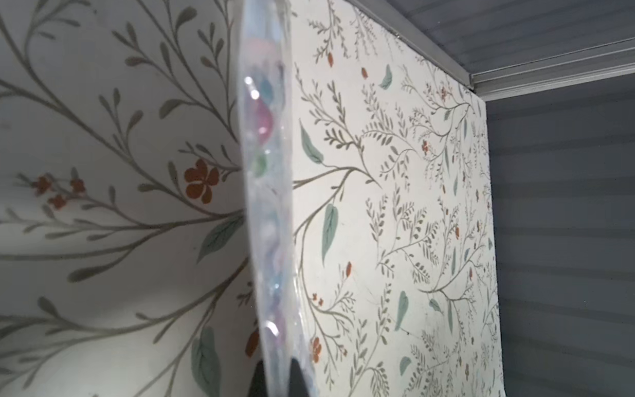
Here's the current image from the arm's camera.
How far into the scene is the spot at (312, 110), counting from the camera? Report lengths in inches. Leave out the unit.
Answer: 7.4
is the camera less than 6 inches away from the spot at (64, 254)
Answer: Yes.
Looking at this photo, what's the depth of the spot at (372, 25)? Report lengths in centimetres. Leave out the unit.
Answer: 25.0
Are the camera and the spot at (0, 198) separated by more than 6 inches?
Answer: No.
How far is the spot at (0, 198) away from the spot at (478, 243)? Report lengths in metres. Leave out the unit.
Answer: 0.520
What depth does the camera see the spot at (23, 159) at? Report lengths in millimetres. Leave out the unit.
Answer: 79
